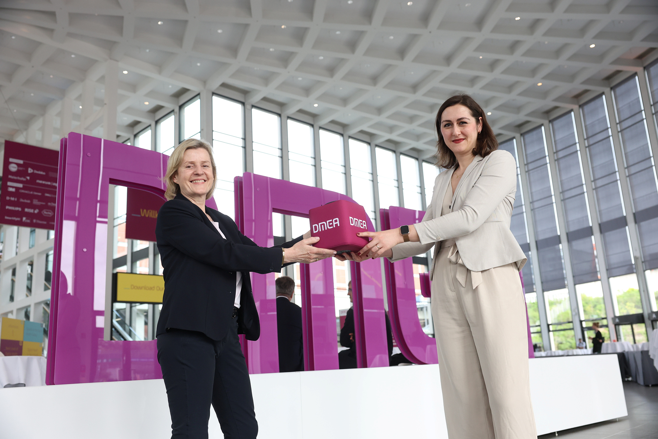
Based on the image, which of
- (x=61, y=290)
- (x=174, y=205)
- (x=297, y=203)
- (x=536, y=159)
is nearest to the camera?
(x=174, y=205)

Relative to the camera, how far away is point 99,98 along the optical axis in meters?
16.5

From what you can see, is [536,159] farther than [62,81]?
Yes

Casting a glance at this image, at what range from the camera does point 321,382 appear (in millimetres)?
3277

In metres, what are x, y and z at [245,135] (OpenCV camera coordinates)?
(-3.05, -3.08, 17.55)

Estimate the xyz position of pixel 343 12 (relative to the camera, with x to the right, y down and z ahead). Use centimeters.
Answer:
(44, -615, 1429)

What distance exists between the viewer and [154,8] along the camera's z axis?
1241 centimetres

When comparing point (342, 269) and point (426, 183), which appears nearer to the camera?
point (342, 269)

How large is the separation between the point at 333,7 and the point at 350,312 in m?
11.3

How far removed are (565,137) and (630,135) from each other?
277 cm

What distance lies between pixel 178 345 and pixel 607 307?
69.8 feet

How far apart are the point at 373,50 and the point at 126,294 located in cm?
1084

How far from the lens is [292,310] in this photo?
466 centimetres

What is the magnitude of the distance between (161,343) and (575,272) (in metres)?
21.8

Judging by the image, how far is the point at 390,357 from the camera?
611 centimetres

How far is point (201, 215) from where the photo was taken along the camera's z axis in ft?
6.82

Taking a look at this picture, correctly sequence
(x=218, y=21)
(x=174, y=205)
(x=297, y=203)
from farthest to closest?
(x=218, y=21) → (x=297, y=203) → (x=174, y=205)

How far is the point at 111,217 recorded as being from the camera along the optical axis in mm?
16062

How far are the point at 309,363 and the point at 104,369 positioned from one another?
1543mm

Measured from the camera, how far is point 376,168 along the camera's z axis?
71.2 ft

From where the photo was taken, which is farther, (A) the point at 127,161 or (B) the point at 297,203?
(B) the point at 297,203

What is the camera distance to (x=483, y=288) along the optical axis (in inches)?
74.5

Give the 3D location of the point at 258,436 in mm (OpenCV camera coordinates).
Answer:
(-427, 1315, 2914)
